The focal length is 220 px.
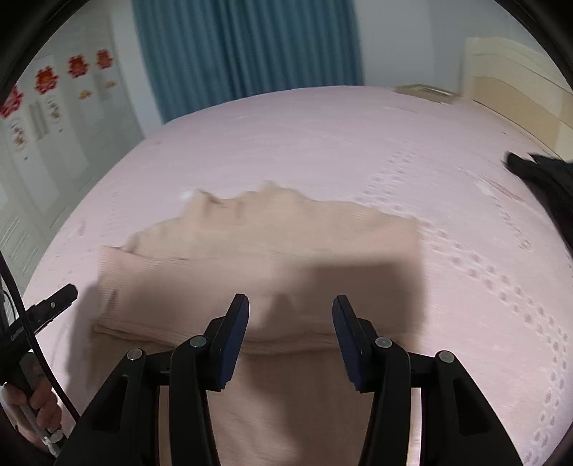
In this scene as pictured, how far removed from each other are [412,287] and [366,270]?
0.165ft

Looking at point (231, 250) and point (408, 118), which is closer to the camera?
point (231, 250)

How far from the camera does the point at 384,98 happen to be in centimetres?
78.8

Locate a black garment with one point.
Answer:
(544, 186)

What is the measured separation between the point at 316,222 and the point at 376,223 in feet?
0.243

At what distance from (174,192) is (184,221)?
0.494ft

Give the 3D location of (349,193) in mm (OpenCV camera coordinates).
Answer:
(83, -71, 302)

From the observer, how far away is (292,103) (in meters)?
0.809

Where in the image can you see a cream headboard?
(519,82)

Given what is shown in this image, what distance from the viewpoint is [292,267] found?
216mm

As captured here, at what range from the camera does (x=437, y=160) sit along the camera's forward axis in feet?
1.145

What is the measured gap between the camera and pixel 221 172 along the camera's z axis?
412mm

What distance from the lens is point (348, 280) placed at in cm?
20.4

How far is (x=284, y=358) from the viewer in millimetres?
158

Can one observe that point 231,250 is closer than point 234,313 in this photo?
No

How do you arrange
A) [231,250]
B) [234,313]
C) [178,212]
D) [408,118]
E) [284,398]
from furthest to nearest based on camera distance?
[408,118], [178,212], [231,250], [284,398], [234,313]

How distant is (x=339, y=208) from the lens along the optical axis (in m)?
0.282

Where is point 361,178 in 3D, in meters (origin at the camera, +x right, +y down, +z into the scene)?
(0.112, -0.103, 0.327)

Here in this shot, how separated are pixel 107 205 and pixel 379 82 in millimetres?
2134
